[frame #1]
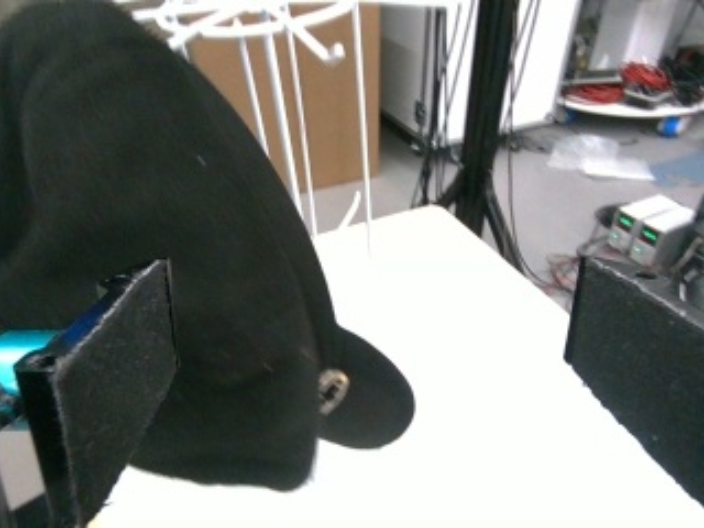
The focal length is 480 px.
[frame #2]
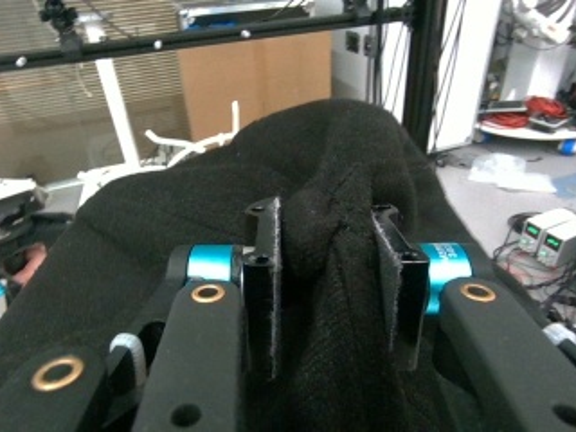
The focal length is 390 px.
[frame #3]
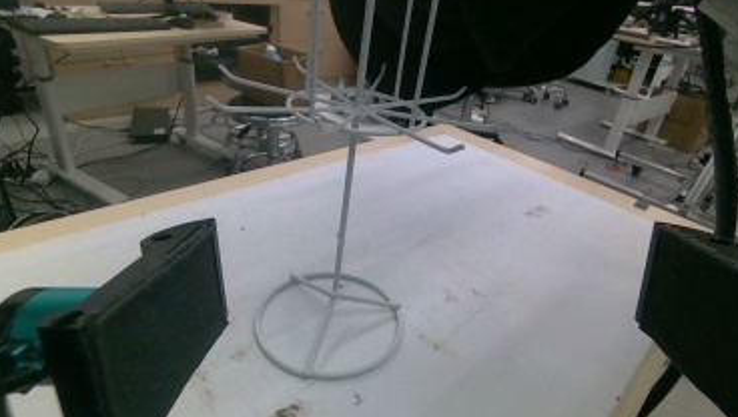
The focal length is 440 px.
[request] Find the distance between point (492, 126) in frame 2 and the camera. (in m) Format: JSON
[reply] {"answer_m": 2.55}
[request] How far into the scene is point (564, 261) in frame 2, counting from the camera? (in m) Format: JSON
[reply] {"answer_m": 1.59}
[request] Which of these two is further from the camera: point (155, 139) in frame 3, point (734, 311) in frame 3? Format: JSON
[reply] {"answer": "point (155, 139) in frame 3"}
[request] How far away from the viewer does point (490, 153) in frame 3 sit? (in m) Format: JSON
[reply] {"answer_m": 0.86}
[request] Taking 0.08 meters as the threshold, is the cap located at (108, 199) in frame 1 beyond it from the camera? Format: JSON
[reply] {"answer": true}
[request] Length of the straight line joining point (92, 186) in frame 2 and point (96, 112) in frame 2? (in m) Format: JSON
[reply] {"answer_m": 0.56}
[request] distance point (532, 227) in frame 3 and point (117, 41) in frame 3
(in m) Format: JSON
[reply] {"answer_m": 1.45}
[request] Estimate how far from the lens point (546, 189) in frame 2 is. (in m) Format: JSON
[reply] {"answer_m": 2.11}
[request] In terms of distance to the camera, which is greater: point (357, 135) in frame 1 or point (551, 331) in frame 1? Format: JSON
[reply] {"answer": "point (357, 135) in frame 1"}
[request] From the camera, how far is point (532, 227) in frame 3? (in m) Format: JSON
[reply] {"answer_m": 0.62}
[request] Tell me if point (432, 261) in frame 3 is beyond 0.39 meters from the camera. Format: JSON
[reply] {"answer": true}
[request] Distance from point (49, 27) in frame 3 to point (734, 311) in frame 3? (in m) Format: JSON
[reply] {"answer_m": 1.83}
